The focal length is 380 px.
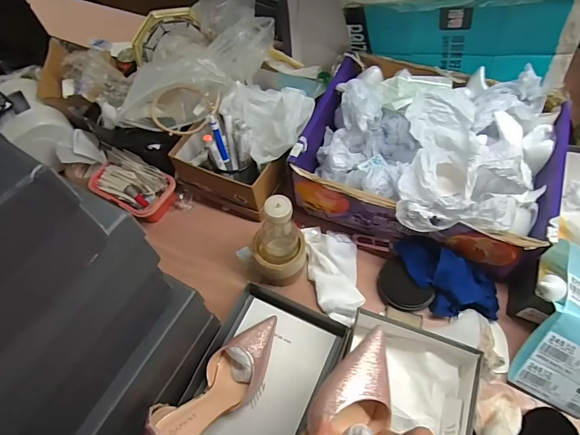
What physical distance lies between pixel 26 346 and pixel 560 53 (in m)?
0.792

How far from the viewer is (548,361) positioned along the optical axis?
53.3 cm

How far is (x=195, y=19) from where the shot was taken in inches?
31.99

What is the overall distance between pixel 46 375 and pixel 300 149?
1.506ft

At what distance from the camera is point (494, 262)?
600mm

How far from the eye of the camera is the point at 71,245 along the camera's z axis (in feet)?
0.901

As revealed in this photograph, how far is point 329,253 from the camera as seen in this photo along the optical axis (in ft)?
2.140

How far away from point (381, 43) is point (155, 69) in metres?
0.424

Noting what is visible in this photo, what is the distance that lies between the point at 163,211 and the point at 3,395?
19.66 inches

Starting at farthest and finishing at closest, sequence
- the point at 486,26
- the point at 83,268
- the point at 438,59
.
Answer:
1. the point at 438,59
2. the point at 486,26
3. the point at 83,268

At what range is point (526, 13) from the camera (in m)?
0.565

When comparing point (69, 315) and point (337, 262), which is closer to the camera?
point (69, 315)

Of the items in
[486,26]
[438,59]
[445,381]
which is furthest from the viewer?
[438,59]

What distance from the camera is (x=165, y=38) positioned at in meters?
0.818

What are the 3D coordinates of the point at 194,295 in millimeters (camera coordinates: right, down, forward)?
(-123, 100, 491)

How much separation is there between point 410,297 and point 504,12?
1.499 ft

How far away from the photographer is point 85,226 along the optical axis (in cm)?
28.0

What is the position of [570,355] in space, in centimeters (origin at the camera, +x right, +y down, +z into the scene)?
(38.0, 18.6, 51.6)

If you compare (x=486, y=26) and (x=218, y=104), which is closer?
(x=486, y=26)

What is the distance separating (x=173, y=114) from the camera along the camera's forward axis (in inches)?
29.70

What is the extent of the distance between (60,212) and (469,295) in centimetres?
55.9

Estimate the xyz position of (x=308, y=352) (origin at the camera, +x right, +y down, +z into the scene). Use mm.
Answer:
(31, 221, 624)

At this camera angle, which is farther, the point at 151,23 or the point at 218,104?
the point at 151,23
